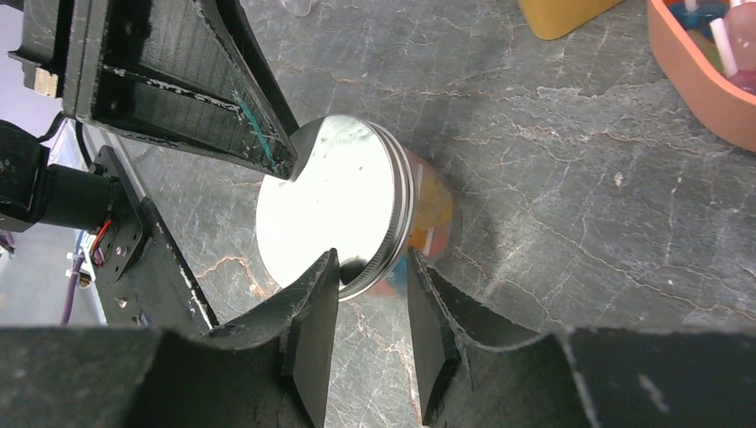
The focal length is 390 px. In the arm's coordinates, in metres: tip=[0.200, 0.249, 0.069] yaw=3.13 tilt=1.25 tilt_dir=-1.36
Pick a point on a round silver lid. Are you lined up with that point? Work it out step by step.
Round silver lid: at (337, 209)
Spot straight below the gripper: (372, 258)
Error right in the picture ~ -0.013 m
Error up in the picture ~ 0.022 m
Picture right, in the arm's axes = (cos(yaw), sin(yaw)) = (cos(3.13), sin(3.13)) = (-1.000, 0.012)
Picture up, in the arm's axes = (-sin(yaw), cos(yaw)) = (-0.012, -1.000)
Move = error right * picture right + error up * picture up = -0.013 * (-1.000, 0.012) + 0.022 * (-0.012, -1.000) = (0.013, -0.022) m
New position = tip + move = (0.200, 0.249) + (0.013, -0.022) = (0.213, 0.227) m
Distance to move = sqrt(0.013**2 + (-0.022)**2) = 0.026 m
Lined up (within 0.02 m)? 0.026 >= 0.02, so no
